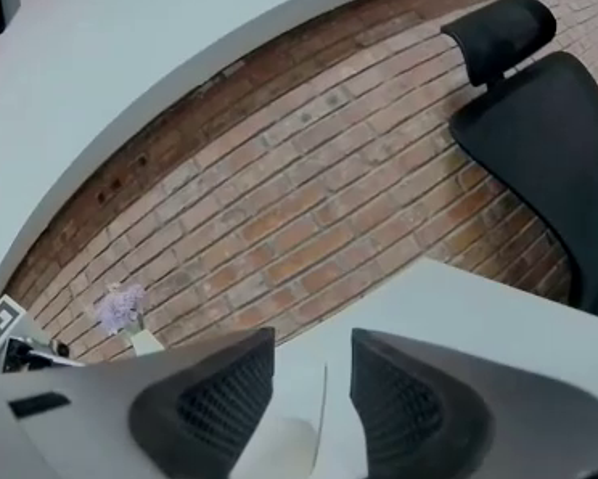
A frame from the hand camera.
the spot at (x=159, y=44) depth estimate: 45.3 centimeters
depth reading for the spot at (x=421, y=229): 56.9 centimeters
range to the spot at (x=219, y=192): 61.4 centimeters
